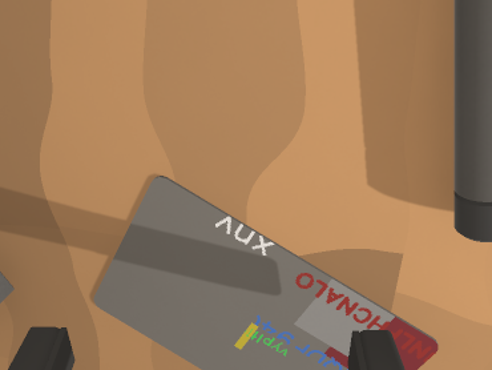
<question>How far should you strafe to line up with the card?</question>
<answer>Right by 8 millimeters</answer>
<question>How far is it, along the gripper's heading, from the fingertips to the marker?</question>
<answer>Approximately 6 millimeters</answer>
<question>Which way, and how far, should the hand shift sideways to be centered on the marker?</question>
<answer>Right by 52 millimeters</answer>
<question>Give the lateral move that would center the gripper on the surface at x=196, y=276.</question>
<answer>Left by 5 millimeters</answer>
